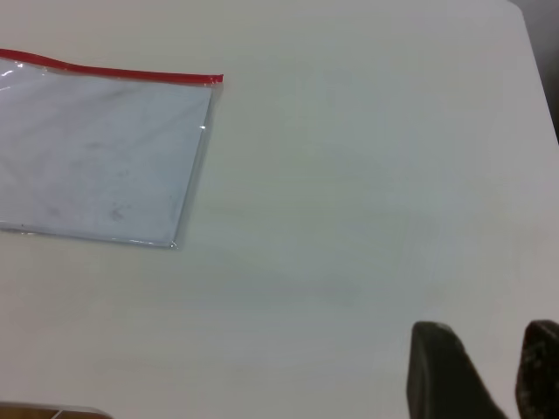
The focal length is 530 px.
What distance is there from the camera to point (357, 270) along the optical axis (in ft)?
1.664

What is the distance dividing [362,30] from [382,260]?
1.063ft

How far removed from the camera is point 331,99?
61.9cm

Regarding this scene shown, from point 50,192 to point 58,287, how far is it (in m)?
0.110

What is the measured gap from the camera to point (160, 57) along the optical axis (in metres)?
0.656

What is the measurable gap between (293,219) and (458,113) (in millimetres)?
234

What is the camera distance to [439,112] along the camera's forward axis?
607mm

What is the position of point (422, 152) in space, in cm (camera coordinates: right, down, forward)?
(16.0, -6.7, 57.8)

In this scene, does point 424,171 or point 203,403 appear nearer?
point 203,403

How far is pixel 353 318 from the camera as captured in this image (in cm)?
48.3

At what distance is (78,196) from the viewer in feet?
1.811

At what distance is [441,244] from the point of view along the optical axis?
52.1 cm

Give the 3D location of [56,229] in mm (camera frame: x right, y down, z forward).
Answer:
(-217, 15, 533)

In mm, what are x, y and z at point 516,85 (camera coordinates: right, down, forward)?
(282, -150, 626)

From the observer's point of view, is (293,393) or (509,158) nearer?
(293,393)

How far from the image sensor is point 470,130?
59.3cm

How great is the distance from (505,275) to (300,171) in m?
0.225

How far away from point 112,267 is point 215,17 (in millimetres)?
364

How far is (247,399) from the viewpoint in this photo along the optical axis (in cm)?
44.7

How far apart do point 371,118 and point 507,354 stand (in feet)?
0.934

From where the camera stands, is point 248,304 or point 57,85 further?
point 57,85
